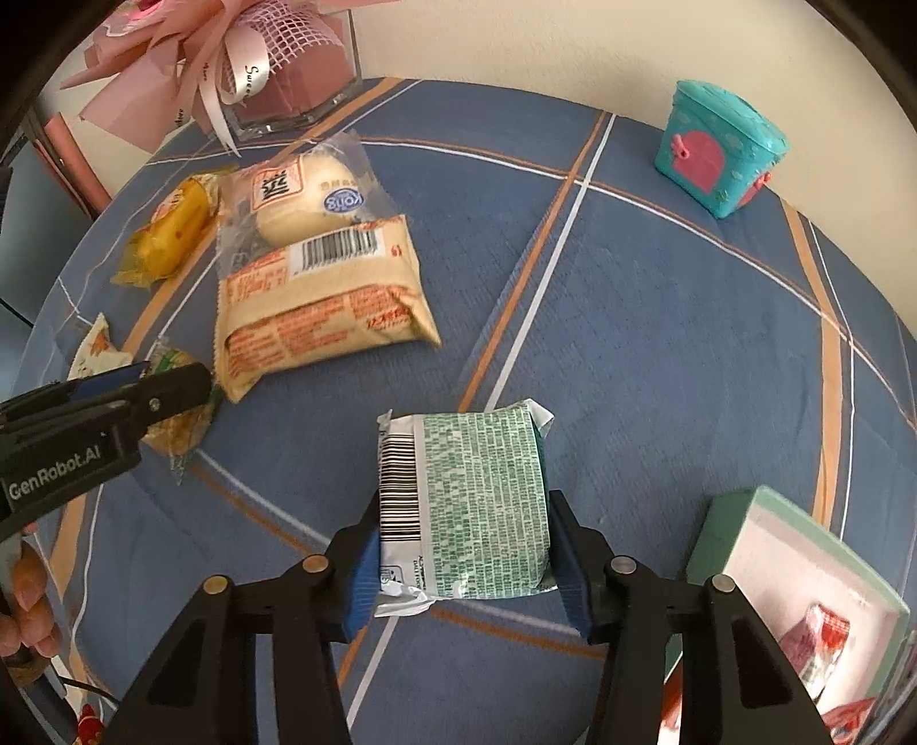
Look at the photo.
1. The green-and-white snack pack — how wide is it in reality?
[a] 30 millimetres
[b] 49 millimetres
b
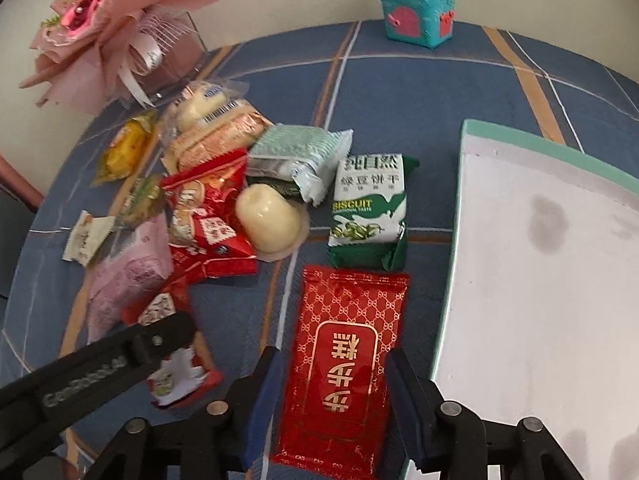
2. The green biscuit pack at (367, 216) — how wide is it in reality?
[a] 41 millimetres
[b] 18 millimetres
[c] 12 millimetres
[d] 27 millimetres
a
